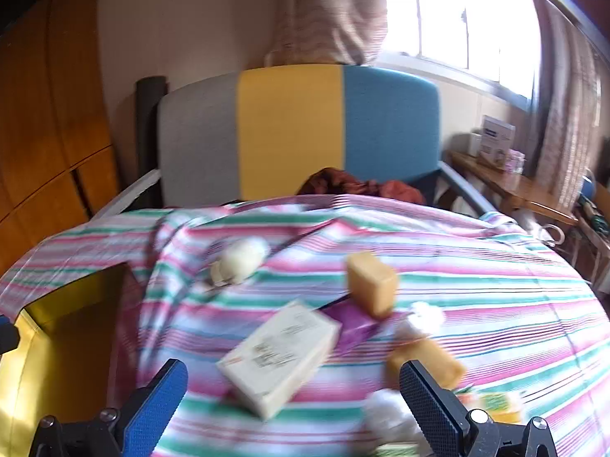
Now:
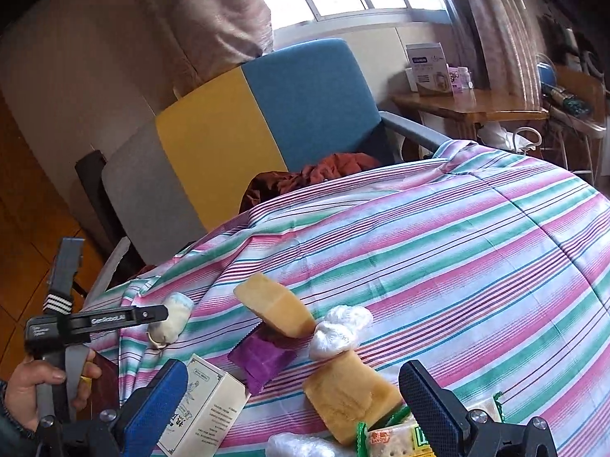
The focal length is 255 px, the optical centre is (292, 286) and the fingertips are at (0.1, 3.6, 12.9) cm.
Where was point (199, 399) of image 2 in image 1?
[308, 343]
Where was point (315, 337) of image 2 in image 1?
[405, 320]
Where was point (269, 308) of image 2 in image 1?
[381, 283]
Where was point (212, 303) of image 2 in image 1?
[286, 262]
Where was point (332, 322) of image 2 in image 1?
[419, 312]
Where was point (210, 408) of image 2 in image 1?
[314, 355]
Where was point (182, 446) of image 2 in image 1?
[278, 390]
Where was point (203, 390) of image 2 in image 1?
[313, 336]
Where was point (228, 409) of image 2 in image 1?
[317, 362]
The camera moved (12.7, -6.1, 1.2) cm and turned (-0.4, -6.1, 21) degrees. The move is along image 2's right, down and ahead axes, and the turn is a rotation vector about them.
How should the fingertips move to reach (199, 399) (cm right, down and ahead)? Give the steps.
In image 1: (308, 343)
Lens distortion: too large to triangulate
Depth ~ 18.9 cm
Right of the camera ~ -7.9 cm
Down from the camera ~ 9.6 cm
From the fingertips = (right, down, depth) - fingertips = (-7.9, 9.6, 18.9) - (0.1, 3.6, 12.9) = (-8.0, 6.0, 6.0) cm
Between the fingers? no
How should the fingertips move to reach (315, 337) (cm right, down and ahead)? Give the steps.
In image 1: (405, 320)
Lens distortion: too large to triangulate
Depth ~ 21.2 cm
Right of the camera = (x - centre x) * depth / focal length = (315 - 292) * 21.2 / 255 = 1.9 cm
Down from the camera = (y - centre y) * depth / focal length = (337 - 286) * 21.2 / 255 = 4.2 cm
From the fingertips = (right, down, depth) - fingertips = (1.9, 4.2, 21.2) - (0.1, 3.6, 12.9) = (1.8, 0.6, 8.3) cm
Between the fingers? no
